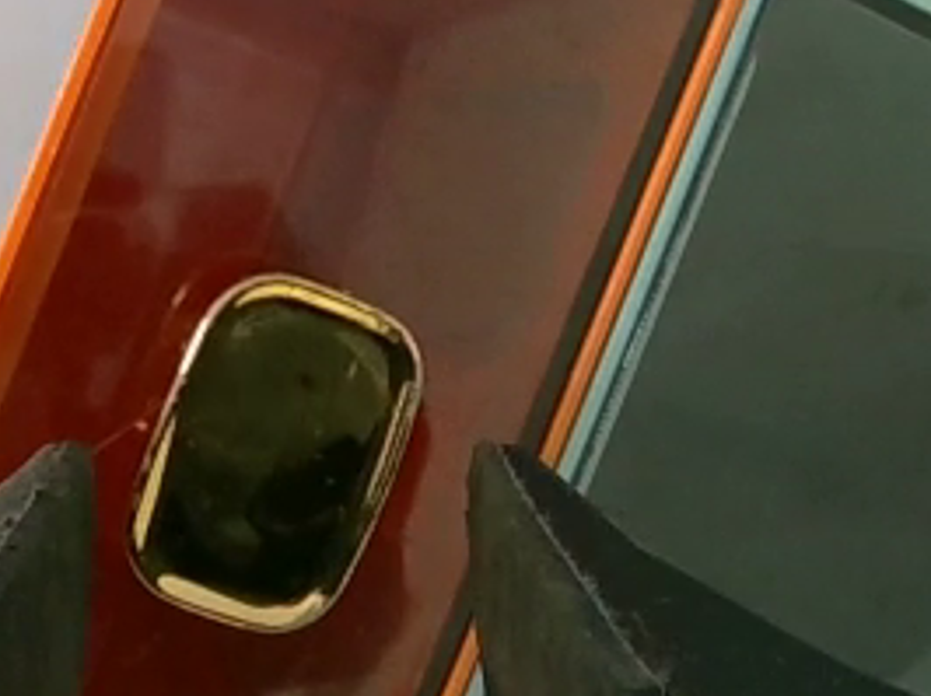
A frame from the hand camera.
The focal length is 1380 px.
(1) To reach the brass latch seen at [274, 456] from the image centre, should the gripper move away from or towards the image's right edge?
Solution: Away from
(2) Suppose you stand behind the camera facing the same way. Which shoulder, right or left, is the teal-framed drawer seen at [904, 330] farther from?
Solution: Left
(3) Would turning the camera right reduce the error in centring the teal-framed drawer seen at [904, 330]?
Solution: Yes
